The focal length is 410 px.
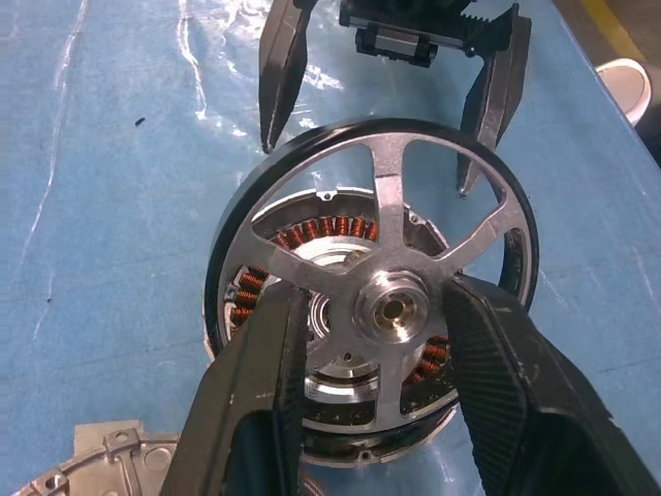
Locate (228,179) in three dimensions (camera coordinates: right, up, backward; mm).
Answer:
(-49, 36, -197)

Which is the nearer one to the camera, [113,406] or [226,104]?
[113,406]

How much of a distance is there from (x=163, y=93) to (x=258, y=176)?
16.3 centimetres

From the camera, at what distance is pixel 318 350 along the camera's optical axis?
0.10 meters

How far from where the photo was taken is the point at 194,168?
199 mm

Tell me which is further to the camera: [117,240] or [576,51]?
[576,51]

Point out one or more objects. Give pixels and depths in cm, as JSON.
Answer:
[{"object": "rotor", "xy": [378, 258], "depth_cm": 9.5}]

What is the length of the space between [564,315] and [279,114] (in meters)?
0.15

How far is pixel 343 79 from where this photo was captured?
227 millimetres

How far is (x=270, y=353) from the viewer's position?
0.229 feet

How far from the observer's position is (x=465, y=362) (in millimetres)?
84

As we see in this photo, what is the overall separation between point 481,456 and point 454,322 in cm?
2.7

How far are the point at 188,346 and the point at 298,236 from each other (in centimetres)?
6.6

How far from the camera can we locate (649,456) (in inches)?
6.31

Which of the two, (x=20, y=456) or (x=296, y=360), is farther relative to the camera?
(x=20, y=456)

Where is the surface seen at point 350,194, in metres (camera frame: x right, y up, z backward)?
(0.008, 0.022, -0.153)

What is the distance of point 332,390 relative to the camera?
12.7 cm

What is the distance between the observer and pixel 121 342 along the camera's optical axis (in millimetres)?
165
